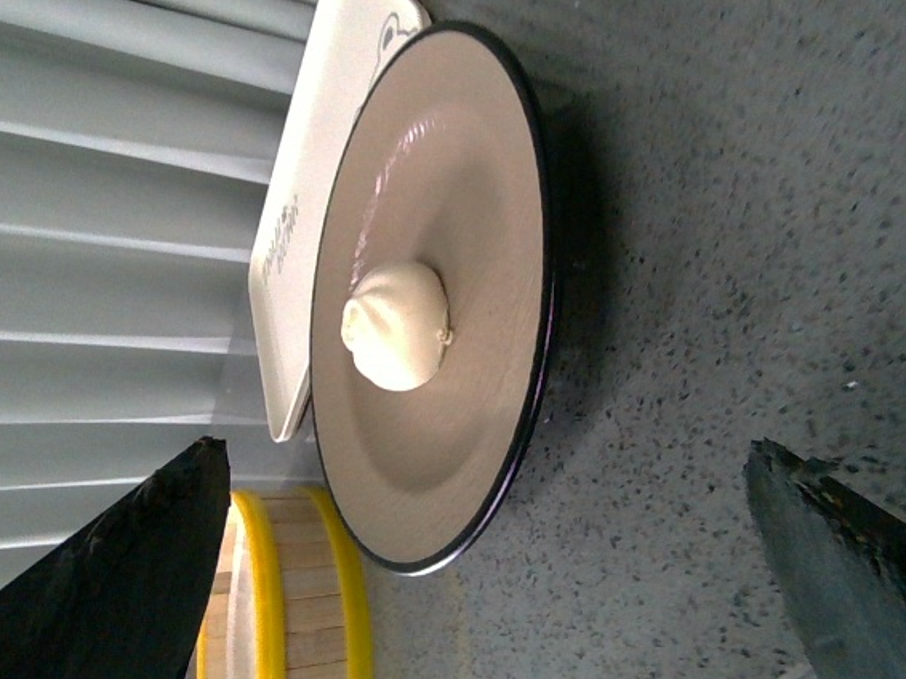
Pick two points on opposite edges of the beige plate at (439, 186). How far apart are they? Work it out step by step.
Physical span ≈ 20.3 cm
Edges: (398, 571), (469, 26)
Span in pixels = √((469 − 398)² + (571 − 26)²) = 550 px
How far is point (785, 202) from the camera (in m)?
0.163
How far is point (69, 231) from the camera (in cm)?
70.3
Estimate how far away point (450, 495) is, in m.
0.229
